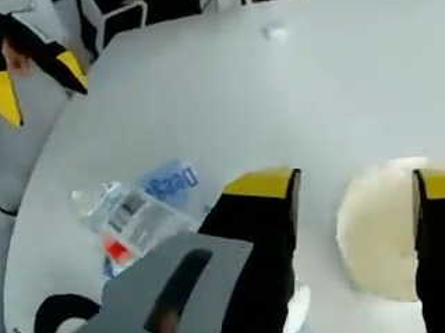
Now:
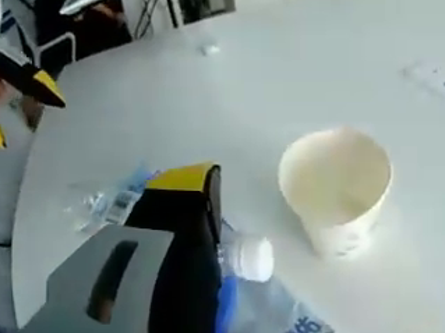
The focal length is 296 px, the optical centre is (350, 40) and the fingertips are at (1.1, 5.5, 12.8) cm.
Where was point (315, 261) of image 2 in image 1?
[353, 297]
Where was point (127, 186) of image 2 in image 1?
[150, 180]
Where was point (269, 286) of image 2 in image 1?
out of view
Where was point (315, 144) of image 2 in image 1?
[390, 168]
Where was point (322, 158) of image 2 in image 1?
[395, 181]
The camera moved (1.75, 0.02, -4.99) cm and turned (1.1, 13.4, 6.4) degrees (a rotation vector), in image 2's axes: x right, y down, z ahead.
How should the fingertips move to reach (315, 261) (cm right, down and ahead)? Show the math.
Same point in image 1: (353, 297)
Lens distortion: too large to triangulate
Depth ≈ 16.8 cm
Right of the camera ≈ -2.5 cm
Down from the camera ≈ 15.9 cm
Offset = (right, down, depth) − fingertips = (-2.5, 15.9, 16.8) − (1.1, 5.5, 12.8) = (-3.6, 10.4, 4.0) cm
If I closed now, would that point be between the fingertips? no
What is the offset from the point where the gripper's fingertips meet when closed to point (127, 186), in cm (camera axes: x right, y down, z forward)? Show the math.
Same point in image 1: (150, 180)
Lens distortion: too large to triangulate
Depth ≈ 18.3 cm
Right of the camera ≈ -19.9 cm
Down from the camera ≈ 13.0 cm
Offset = (right, down, depth) − fingertips = (-19.9, 13.0, 18.3) − (1.1, 5.5, 12.8) = (-21.0, 7.5, 5.5) cm
If I closed now, would that point be between the fingertips? no
